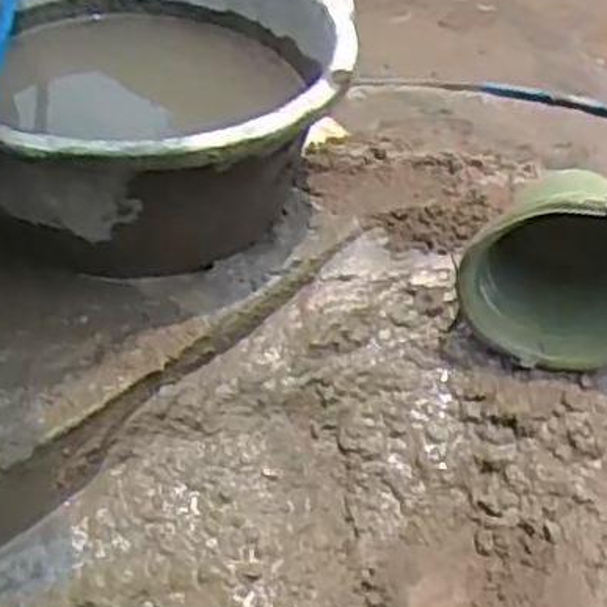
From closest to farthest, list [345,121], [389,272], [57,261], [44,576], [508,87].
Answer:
[44,576] → [57,261] → [389,272] → [345,121] → [508,87]

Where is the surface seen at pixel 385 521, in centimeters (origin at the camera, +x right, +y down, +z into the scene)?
(10.2, 27.1, 119.3)

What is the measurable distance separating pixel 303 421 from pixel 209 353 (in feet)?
0.487

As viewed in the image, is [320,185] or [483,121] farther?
[483,121]

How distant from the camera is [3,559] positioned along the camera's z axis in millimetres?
1004

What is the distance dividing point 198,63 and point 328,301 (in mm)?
416

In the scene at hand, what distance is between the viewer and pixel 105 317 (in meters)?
1.139

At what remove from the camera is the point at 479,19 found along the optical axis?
2136mm

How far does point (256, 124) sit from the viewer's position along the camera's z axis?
3.308 ft

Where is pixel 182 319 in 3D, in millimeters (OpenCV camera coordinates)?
(-143, 19, 1147)

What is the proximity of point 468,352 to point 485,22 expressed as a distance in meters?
1.098

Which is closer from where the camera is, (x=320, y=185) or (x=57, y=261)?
(x=57, y=261)

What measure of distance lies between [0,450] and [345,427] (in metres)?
0.432

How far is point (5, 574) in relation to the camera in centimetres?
99.8

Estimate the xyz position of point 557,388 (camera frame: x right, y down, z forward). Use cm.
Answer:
(32.8, 11.0, 125.0)

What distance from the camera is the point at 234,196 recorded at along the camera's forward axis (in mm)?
1156

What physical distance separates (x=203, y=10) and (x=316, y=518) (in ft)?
2.275

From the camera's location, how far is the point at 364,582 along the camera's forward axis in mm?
1136

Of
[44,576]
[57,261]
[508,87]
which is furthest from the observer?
[508,87]

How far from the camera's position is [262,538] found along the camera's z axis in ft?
3.569

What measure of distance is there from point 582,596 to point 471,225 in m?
0.515

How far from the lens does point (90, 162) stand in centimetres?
98.8

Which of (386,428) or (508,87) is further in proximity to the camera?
(508,87)
